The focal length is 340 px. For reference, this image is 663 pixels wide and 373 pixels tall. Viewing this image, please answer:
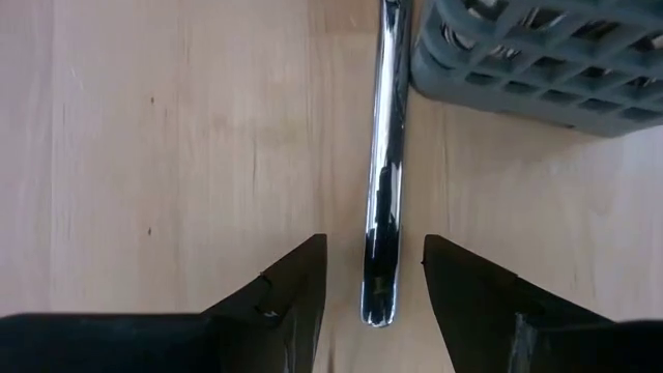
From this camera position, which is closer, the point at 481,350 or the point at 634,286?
the point at 481,350

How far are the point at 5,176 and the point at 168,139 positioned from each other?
0.061m

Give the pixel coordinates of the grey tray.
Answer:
[539,62]

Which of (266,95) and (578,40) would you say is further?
(266,95)

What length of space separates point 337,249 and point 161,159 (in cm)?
7.1

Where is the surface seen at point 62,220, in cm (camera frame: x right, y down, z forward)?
(-9.8, 1.1, 11.9)

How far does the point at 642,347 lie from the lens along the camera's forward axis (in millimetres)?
34

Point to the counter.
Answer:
(156, 155)

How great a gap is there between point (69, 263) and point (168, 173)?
0.156ft

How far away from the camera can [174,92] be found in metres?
0.121

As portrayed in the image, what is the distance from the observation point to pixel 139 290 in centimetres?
11.7

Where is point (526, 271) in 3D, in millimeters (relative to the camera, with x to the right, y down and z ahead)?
(66, 28, 115)

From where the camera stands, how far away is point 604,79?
0.268ft

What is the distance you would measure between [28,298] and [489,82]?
0.169 m

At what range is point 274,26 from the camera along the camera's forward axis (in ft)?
0.400

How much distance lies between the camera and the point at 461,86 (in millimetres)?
99

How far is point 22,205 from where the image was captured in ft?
0.394

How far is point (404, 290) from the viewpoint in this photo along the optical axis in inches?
4.55
